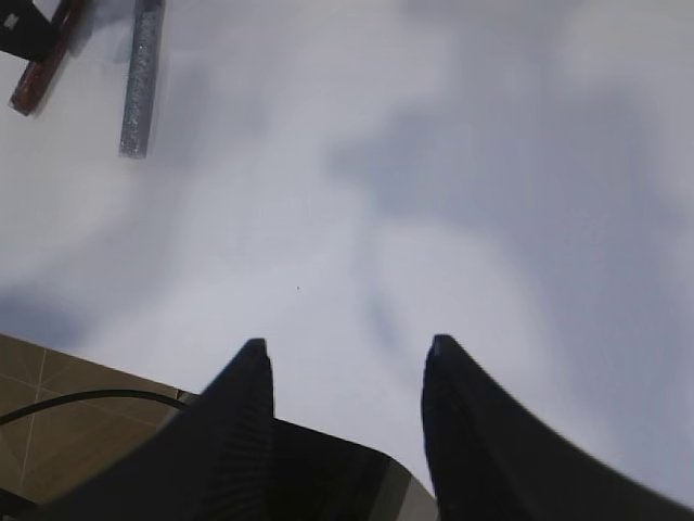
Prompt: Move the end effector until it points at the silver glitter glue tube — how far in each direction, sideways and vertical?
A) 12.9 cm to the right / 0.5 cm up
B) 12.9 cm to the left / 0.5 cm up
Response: B)

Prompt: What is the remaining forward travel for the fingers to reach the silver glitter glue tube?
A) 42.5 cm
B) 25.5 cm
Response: B)

